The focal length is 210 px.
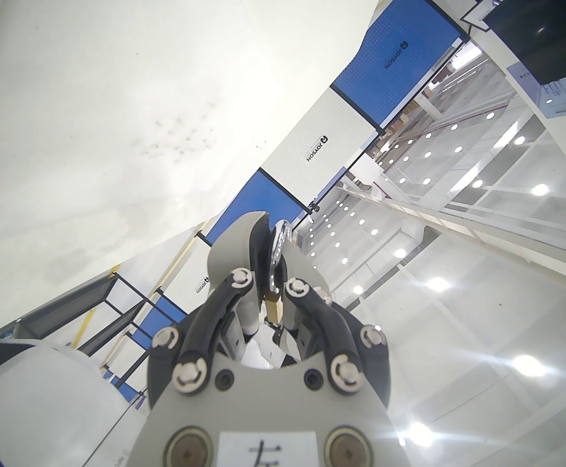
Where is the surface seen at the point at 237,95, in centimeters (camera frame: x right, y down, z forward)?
(-4.1, -15.3, 22.9)

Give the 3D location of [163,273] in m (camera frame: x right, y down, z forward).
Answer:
(-2.224, 0.790, 4.158)

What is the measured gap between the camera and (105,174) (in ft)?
0.52

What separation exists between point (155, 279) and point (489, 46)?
590.3 cm

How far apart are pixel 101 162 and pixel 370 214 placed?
11646 millimetres

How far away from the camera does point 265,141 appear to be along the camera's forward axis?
483 millimetres

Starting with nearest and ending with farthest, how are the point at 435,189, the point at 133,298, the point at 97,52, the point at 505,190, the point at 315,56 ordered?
the point at 97,52
the point at 315,56
the point at 133,298
the point at 505,190
the point at 435,189

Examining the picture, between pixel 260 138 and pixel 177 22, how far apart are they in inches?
12.86

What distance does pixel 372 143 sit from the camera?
282.6 cm

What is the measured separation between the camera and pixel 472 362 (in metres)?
5.56

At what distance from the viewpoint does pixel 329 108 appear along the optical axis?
110.30 inches

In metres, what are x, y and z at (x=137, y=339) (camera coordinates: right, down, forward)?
(-3.768, 2.874, 5.593)

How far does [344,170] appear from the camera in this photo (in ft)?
9.88

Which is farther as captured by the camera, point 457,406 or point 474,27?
point 457,406

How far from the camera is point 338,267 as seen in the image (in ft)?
34.07

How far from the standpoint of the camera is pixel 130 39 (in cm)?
10.1

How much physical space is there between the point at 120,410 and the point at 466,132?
1251.0 centimetres

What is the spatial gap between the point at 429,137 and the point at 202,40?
1318.9 cm

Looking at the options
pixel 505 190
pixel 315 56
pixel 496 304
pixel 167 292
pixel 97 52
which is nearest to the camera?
pixel 97 52

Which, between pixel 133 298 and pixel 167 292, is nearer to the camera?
pixel 133 298

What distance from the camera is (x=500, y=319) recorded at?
18.073 ft

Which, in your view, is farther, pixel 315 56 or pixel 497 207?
pixel 497 207

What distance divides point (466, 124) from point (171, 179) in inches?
499.77
